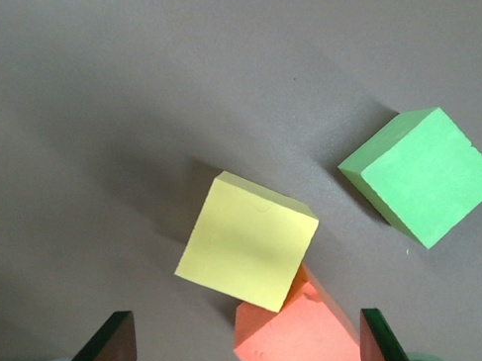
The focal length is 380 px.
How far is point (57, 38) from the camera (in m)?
0.252
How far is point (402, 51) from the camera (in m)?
0.262
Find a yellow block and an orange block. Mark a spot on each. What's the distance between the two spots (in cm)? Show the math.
Yellow block: at (252, 233), depth ≈ 21.3 cm
Orange block: at (301, 349), depth ≈ 21.5 cm
Offset in the image plane ≈ 7.1 cm
Depth offset = 21.5 - 21.3 = 0.2 cm
Straight-line distance = √(offset in the image plane² + depth offset²) = √(7.1² + 0.2²) = 7.1 cm
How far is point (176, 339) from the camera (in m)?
0.273
